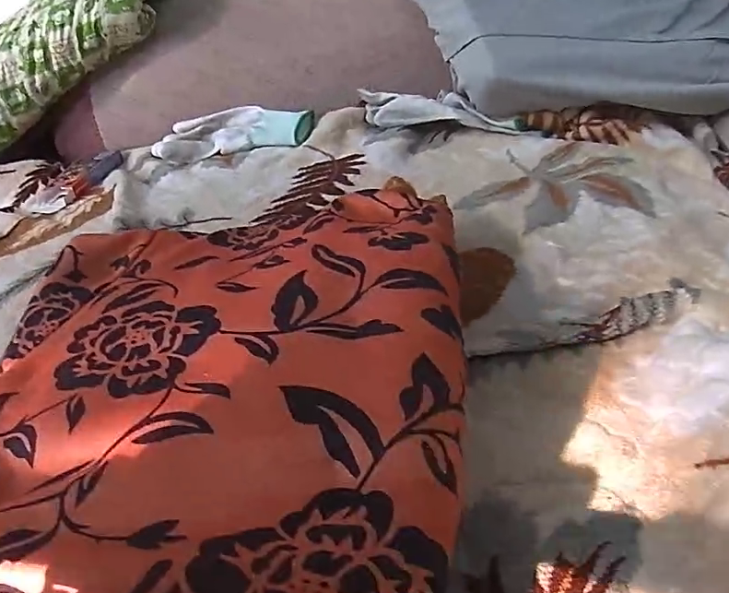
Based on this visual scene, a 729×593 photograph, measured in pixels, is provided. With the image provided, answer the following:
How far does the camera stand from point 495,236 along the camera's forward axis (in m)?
0.387

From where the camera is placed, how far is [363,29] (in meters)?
0.598

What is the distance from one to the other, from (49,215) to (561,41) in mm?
537

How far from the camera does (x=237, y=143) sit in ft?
1.880

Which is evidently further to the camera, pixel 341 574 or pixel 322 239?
pixel 322 239

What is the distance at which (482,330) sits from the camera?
302 mm

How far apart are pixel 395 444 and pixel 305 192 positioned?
12.75 inches

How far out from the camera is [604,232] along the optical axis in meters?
0.375

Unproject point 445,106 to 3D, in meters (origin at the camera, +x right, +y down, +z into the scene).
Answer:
(0.081, -0.189, 0.532)

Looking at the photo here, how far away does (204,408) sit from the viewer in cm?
20.4

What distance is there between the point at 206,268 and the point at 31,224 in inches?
14.04

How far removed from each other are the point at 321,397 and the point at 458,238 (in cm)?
21.9

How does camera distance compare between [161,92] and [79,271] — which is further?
[161,92]

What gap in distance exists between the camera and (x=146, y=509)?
17.3 cm

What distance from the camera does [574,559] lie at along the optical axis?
7.34 inches

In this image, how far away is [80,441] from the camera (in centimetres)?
20.0

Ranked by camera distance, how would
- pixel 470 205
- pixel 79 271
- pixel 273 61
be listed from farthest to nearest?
pixel 273 61 → pixel 470 205 → pixel 79 271

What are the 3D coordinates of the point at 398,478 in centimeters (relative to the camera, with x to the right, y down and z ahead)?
(1.2, 5.8, 17.6)

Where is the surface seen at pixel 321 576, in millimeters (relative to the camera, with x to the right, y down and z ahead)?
(-11, 78, 146)

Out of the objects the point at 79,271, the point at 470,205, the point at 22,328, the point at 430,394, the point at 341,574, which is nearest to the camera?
the point at 341,574

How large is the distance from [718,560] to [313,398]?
0.166m

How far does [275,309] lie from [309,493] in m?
0.100

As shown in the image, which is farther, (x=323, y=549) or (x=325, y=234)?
(x=325, y=234)
